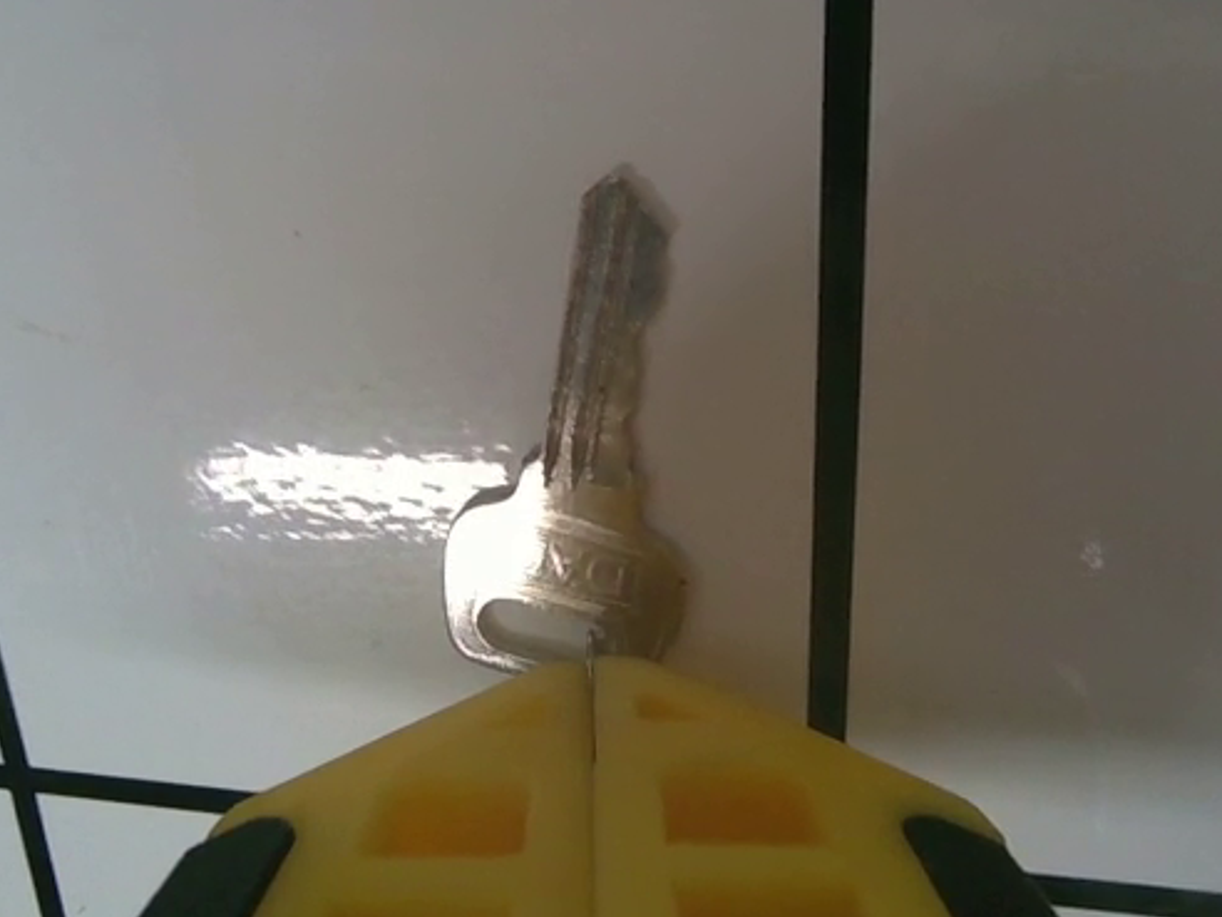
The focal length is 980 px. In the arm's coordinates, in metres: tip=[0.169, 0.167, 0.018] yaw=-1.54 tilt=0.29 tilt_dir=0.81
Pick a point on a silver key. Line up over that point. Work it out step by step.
Silver key: pixel (589, 453)
Where the gripper would land: (609, 659)
Error right in the image ~ -0.001 m
Error up in the image ~ 0.023 m
Image right, in the arm's axes = (cos(yaw), sin(yaw)) = (cos(-1.54), sin(-1.54)) = (0.031, -1.000)
Image up, in the arm's axes = (-sin(yaw), cos(yaw)) = (1.000, 0.031)
Move = error right * image right + error up * image up = -0.001 * (0.031, -1.000) + 0.023 * (1.000, 0.031) = (0.023, 0.002) m
Goal = tip + move = (0.169, 0.167) + (0.023, 0.002) = (0.192, 0.169) m
Distance to move = sqrt(0.023**2 + 0.002**2) = 0.023 m
Lined up already (within 0.02 m)? 0.023 >= 0.02, so no
